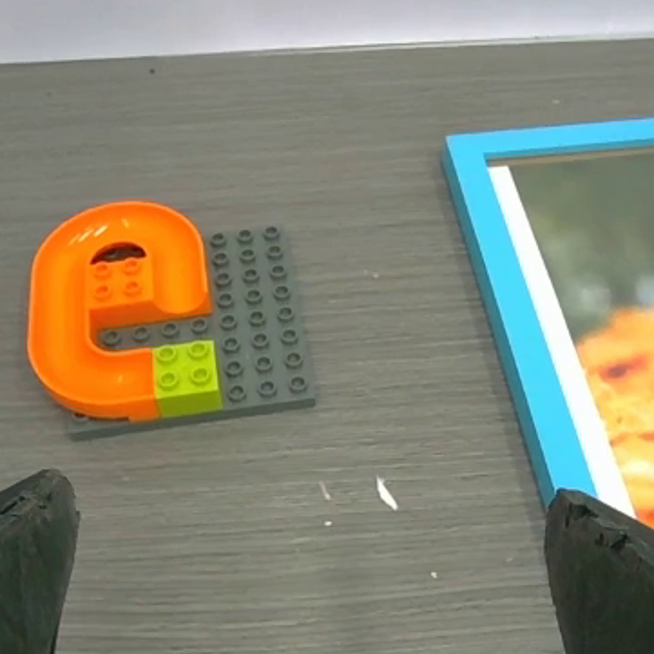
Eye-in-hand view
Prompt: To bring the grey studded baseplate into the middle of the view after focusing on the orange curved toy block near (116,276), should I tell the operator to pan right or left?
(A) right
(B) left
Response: A

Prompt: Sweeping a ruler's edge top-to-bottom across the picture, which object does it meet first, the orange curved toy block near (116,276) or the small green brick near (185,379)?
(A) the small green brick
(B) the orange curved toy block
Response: B

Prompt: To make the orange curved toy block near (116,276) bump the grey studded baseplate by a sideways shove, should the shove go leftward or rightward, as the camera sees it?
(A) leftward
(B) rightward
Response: B

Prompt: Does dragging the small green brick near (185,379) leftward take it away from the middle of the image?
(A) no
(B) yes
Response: B

